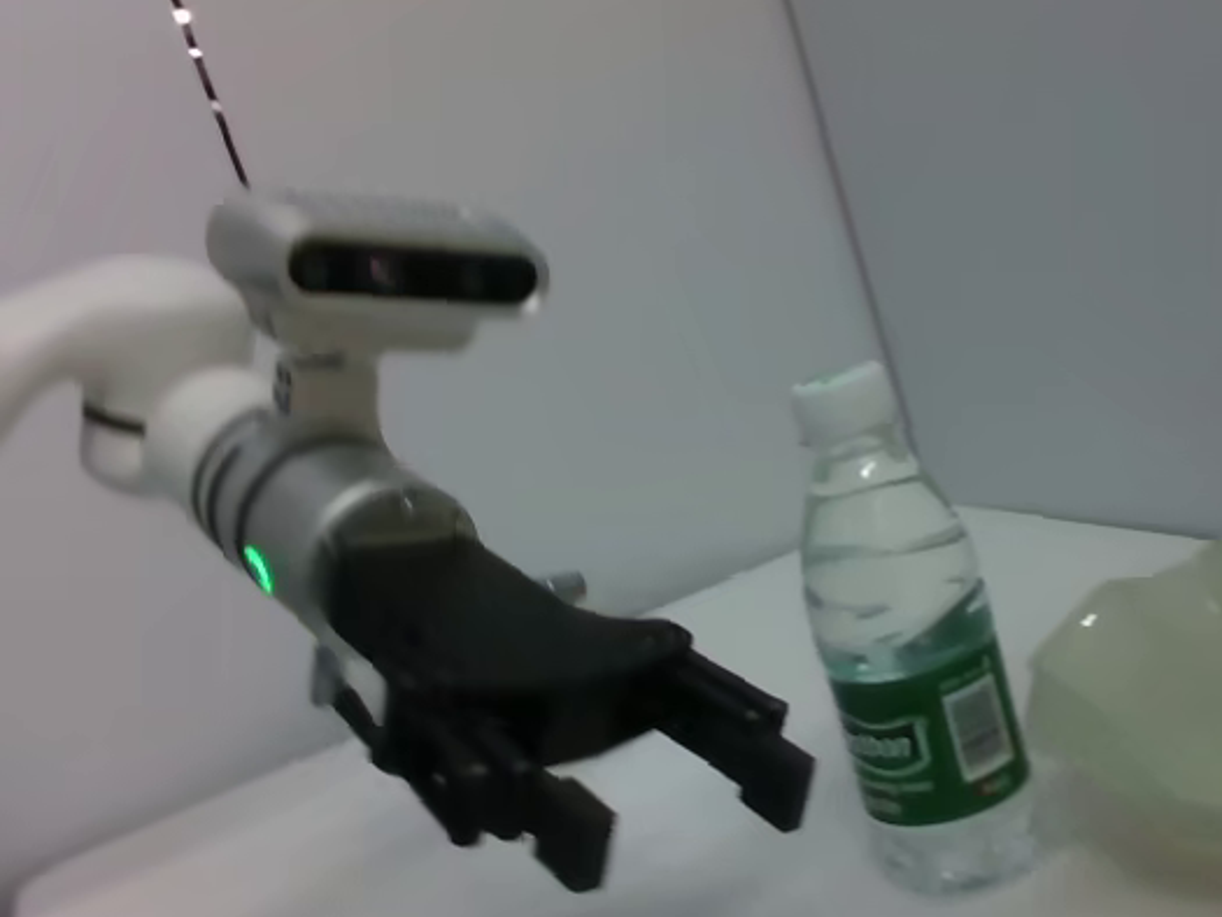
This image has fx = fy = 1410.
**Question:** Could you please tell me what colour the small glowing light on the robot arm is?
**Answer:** Bright green

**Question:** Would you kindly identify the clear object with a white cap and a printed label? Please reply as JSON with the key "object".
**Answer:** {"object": "water bottle"}

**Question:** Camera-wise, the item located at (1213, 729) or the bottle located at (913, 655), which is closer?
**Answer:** bottle

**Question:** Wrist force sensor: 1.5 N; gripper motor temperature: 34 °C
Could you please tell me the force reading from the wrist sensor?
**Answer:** 1.5 N

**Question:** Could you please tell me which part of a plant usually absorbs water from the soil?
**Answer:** The roots

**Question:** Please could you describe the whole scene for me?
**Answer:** A robot arm with a black two-fingered gripper and a camera mounted on top reaches over a white table. To its right stands a labelled plastic bottle, with a pale, translucent, faceted object partly in view at the edge. Plain, pale walls form the background.

